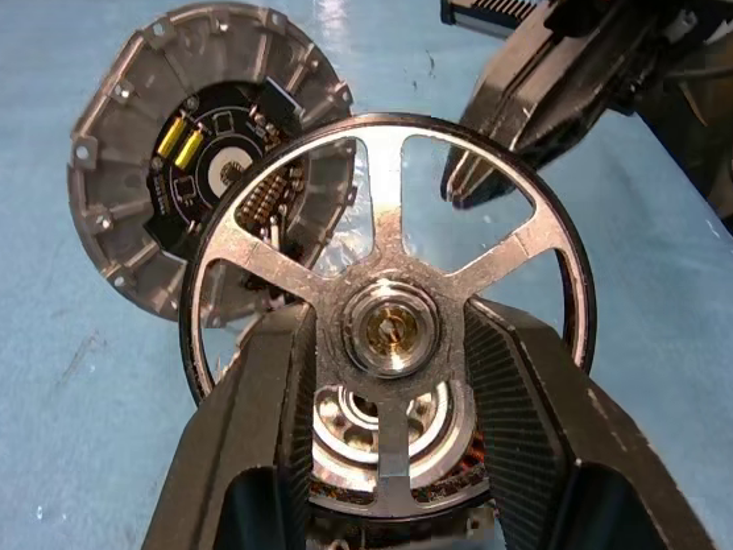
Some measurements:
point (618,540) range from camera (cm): 6.0
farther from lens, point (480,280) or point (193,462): point (480,280)
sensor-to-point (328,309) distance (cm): 9.9
